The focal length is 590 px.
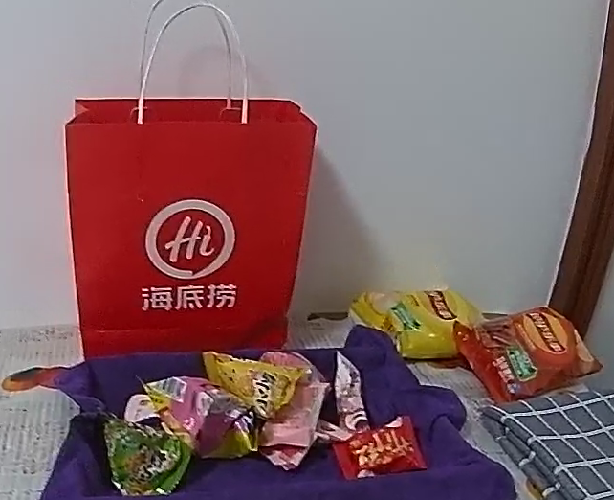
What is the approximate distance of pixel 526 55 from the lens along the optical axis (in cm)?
72.4

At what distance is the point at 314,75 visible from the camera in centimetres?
66.1

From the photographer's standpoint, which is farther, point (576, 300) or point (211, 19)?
point (576, 300)

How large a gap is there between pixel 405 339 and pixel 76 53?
480 mm

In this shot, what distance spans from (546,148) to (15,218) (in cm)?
69.4

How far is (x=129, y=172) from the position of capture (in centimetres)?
50.7

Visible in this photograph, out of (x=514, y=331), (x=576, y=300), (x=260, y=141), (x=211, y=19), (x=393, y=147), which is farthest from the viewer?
(x=576, y=300)

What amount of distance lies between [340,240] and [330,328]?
11.2cm

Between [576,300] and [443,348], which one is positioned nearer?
[443,348]

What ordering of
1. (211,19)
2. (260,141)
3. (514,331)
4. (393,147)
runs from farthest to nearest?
(393,147), (514,331), (211,19), (260,141)

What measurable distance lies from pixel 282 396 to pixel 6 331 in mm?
381

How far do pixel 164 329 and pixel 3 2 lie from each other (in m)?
0.401

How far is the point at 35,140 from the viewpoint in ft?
1.943

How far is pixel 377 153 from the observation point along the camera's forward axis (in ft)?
2.359

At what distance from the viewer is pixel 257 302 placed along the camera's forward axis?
0.609m

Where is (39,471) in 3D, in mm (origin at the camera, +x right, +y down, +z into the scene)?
(-225, 177, 430)

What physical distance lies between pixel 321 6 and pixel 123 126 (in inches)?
11.16

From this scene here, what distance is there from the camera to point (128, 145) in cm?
49.6

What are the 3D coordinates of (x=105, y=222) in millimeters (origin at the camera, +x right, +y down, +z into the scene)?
(-183, -31, 523)

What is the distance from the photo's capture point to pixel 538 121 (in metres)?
0.766

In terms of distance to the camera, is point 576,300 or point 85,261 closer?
point 85,261

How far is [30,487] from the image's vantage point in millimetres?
410

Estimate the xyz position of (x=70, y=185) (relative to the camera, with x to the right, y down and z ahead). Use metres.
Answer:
(-0.208, -0.066, 0.499)
